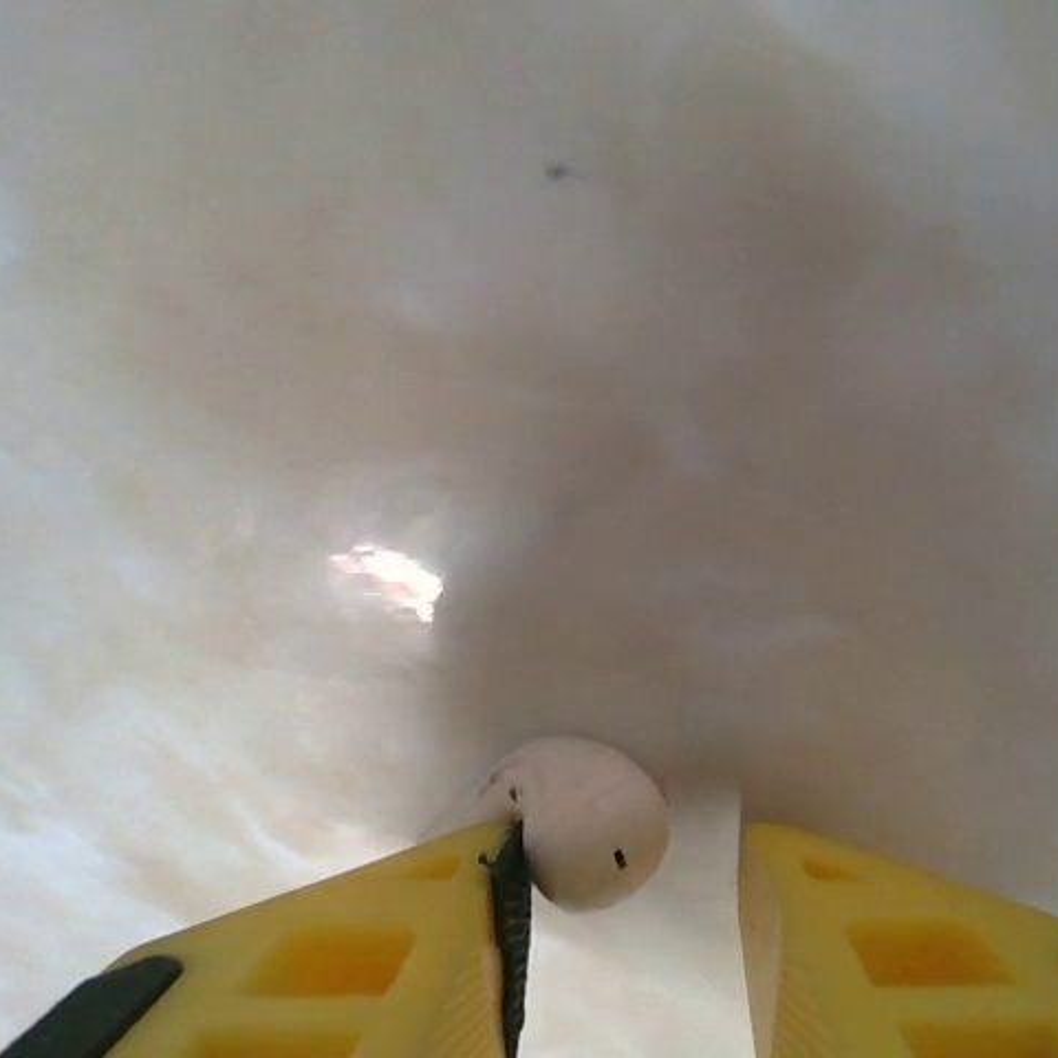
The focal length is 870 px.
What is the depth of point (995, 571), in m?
0.081
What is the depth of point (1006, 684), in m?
0.084
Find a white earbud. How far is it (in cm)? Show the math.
Position in the image: (591, 805)
Endpoints: (490, 773), (655, 866)
Span in the image = √((655 - 490)² + (866 - 773)²) = 189 px
Actual span ≈ 2.0 cm
Distance from the camera = focal length × actual span / span in the image = 870 × 2.0 / 189 = 9.2 cm
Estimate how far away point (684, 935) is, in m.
0.098
